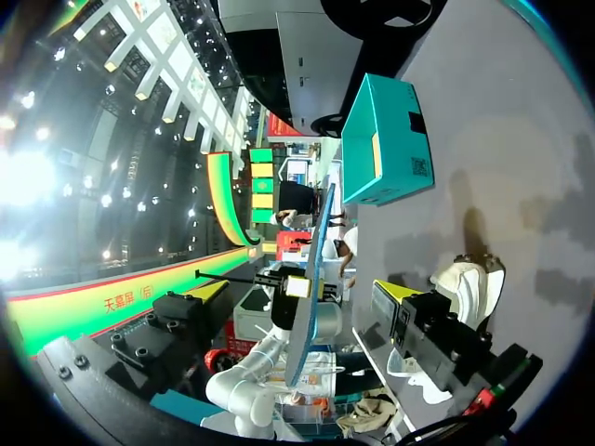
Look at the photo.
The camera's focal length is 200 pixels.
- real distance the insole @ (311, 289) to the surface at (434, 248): 0.32 meters.
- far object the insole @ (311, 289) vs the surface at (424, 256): The surface at (424, 256).
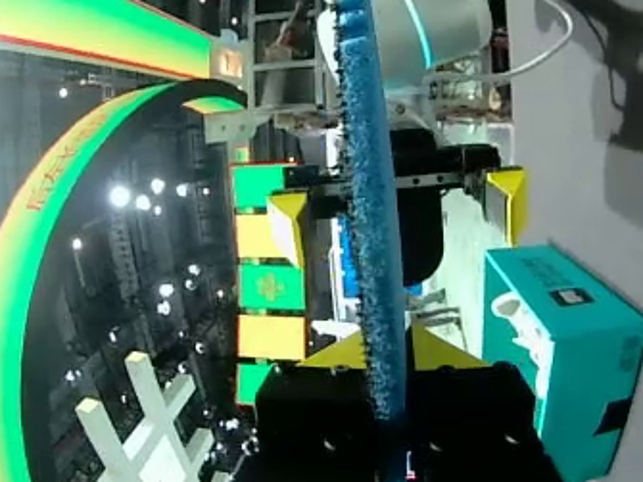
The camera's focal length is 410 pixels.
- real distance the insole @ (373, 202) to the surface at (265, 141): 7.27 meters.
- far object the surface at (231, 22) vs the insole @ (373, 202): The surface at (231, 22).
